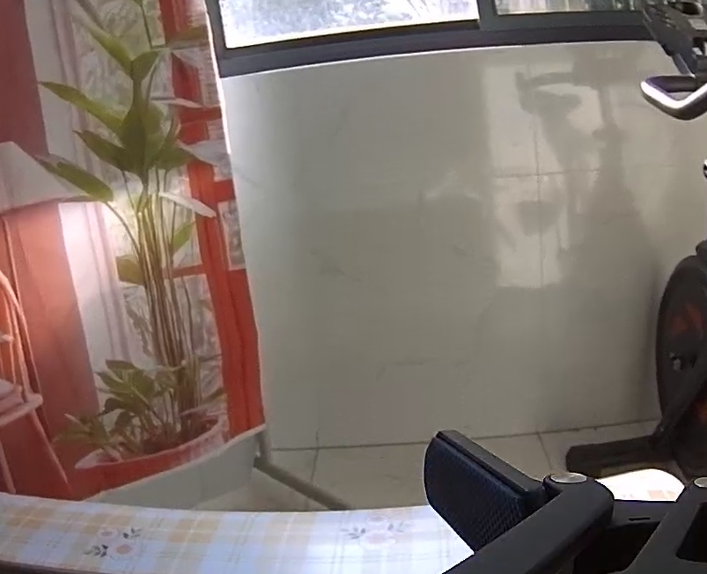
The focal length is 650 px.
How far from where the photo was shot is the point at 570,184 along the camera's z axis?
1.531 m

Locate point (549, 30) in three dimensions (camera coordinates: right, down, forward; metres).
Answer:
(0.500, -0.608, 1.472)

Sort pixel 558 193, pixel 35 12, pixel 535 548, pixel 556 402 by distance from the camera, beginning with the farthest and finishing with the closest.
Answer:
pixel 556 402 → pixel 558 193 → pixel 35 12 → pixel 535 548

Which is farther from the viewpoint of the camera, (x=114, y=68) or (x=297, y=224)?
(x=297, y=224)

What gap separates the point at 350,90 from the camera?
58.57 inches

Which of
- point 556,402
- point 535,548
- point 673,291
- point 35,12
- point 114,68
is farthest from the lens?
point 556,402

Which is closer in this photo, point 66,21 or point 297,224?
point 66,21

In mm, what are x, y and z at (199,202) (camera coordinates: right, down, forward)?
(-311, -174, 1312)

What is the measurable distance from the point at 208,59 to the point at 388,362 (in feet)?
2.808

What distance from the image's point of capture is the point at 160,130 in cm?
122.9

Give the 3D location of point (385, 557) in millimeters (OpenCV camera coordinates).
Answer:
(40, 266, 619)

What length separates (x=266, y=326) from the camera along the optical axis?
1.643 meters

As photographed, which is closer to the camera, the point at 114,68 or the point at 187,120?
the point at 114,68

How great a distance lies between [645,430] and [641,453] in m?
0.180

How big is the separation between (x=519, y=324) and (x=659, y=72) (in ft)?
2.365

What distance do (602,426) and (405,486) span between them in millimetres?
580

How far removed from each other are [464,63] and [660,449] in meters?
0.993

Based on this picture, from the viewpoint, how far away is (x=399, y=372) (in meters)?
1.679

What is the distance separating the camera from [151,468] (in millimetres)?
1307

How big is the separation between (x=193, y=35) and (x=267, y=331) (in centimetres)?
74.9

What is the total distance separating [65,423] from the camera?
1178 millimetres

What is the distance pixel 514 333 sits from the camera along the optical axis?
1.645 metres

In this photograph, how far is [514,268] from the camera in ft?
5.243
